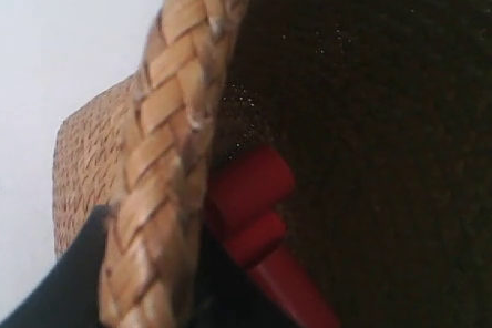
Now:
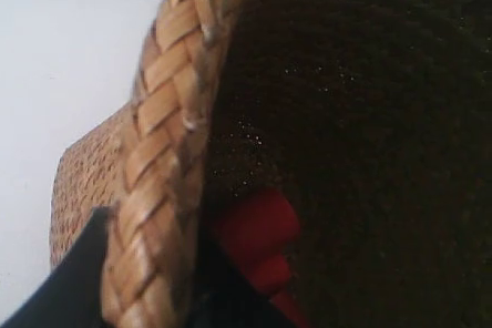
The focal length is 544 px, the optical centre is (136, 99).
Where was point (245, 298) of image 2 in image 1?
on the gripper
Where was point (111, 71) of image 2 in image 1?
[42, 13]
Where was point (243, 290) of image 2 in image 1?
on the gripper
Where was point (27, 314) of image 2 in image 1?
on the gripper
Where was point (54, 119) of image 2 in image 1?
out of view
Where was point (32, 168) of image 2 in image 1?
out of view
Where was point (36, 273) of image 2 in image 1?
out of view
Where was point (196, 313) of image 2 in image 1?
on the gripper
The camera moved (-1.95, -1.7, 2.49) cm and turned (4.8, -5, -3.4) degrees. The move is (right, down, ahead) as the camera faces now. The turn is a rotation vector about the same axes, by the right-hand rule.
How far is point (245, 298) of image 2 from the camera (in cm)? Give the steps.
Same point in image 1: it moves with the camera, so can't triangulate
Estimated depth: about 8.0 cm
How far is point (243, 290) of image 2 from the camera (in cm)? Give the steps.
Same point in image 1: it moves with the camera, so can't triangulate
Estimated depth: about 8.2 cm
